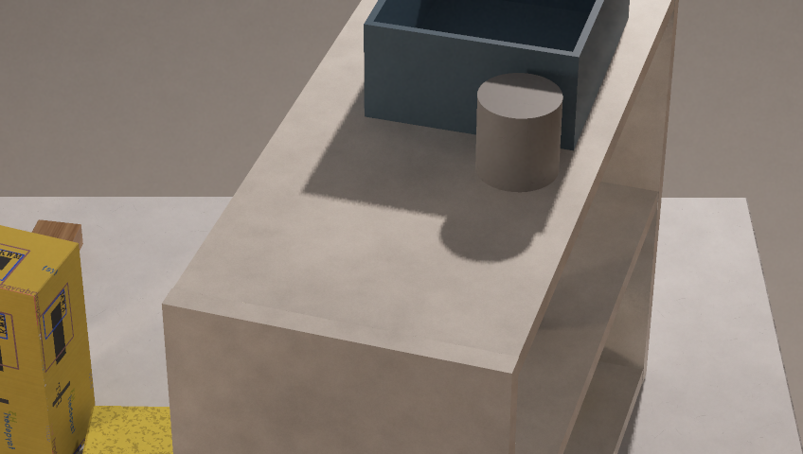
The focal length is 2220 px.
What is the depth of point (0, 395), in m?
1.761
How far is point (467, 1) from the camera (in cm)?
165.2
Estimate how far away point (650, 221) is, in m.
1.766
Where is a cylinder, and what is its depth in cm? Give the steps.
Position in the image: (518, 131)
Opposite edges: (517, 191), (520, 73)
Size in the image = sqrt((520 - 517)**2 + (191 - 73)**2) = 118 px
Real size ~ 7.8 cm
Depth = focal length * real size / size in the image = 2220 * 7.8 / 118 = 146.7 cm
